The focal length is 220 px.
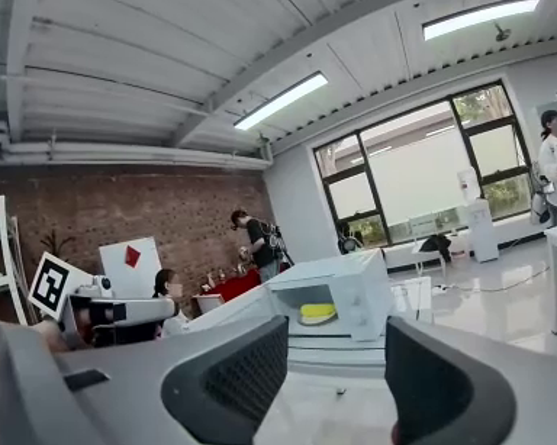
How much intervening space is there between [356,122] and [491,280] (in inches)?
122.50

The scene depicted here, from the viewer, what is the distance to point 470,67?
1.894 meters

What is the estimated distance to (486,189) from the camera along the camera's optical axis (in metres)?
2.363

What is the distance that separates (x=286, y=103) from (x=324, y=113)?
4.663 feet

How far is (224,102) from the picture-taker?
2.277 m

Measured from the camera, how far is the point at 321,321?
2.644 feet

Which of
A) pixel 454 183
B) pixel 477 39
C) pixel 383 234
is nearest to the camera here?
pixel 477 39

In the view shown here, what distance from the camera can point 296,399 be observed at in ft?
4.499

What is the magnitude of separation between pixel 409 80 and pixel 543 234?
309.7 cm

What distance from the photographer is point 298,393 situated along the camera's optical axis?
1424mm

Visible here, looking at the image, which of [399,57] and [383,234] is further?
[383,234]

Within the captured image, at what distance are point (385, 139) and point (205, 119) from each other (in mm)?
2767

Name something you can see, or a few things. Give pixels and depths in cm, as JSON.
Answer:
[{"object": "microwave", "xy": [361, 286], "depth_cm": 62.1}]

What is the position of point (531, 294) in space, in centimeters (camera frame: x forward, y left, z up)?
(104.1, -211.3, -68.9)

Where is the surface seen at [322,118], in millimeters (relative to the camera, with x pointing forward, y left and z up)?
(3505, -698, 1811)

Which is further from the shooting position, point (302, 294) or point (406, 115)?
point (406, 115)

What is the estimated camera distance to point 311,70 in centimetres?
220.8

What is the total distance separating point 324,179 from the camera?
13.290 feet
